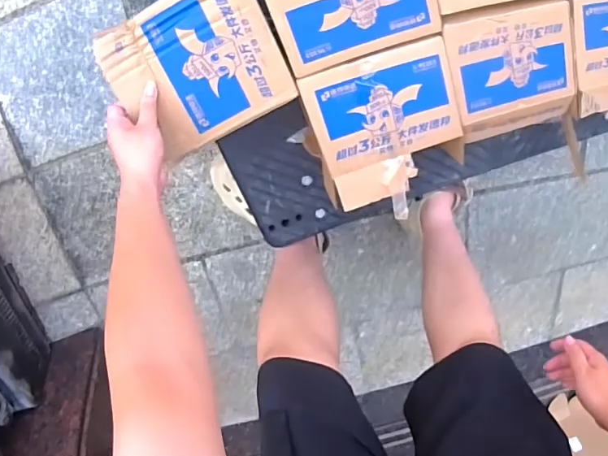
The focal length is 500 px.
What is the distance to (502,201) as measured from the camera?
3.706 feet

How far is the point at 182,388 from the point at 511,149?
0.709 meters

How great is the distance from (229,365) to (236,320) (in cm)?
17.5

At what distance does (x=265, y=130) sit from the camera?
0.751 metres

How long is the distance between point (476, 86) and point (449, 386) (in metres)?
0.425

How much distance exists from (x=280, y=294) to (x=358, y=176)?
226 mm

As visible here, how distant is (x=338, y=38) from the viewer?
59.8 cm

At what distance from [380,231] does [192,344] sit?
2.530 ft

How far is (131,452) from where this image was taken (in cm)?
30.7

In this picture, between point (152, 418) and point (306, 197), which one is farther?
point (306, 197)

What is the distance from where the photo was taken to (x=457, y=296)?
804mm

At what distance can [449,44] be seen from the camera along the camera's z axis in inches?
24.34

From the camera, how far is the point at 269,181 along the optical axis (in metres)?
0.815

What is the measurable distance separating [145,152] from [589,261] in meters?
1.244

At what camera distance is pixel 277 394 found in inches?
23.50

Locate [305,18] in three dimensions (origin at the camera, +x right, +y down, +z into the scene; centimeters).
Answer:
(-0.6, -25.6, 57.8)

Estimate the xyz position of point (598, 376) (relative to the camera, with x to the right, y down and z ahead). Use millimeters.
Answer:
(354, 175, 513)

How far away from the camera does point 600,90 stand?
2.191 ft

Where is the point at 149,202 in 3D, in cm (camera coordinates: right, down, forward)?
(-16.2, -2.9, 50.8)
